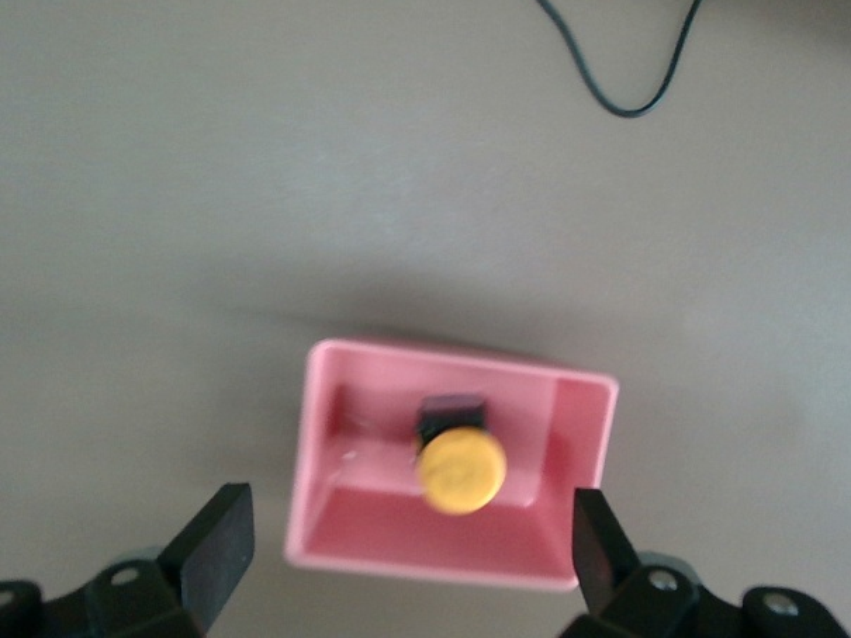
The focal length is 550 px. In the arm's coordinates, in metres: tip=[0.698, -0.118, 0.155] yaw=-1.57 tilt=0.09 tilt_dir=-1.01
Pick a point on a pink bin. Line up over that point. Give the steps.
Pink bin: at (321, 526)
Going straight down, the gripper lands at: (412, 386)
Gap right in the picture ≈ -0.049 m
Gap up in the picture ≈ -0.064 m
Picture right, in the arm's axes = (cos(yaw), sin(yaw)) = (cos(-1.57), sin(-1.57)) = (0.001, -1.000)
Picture up, in the arm's axes = (-sin(yaw), cos(yaw)) = (1.000, 0.001)
Move = gap right × picture right + gap up × picture up = -0.049 × (0.001, -1.000) + (-0.064) × (1.000, 0.001) = (-0.064, 0.049) m
New position = tip + move = (0.698, -0.118) + (-0.064, 0.049) = (0.634, -0.069) m
Distance to move = √((-0.064)² + 0.049²) = 0.081 m
Lined up before the move (within 0.02 m)? 0.081 ≥ 0.02, so no
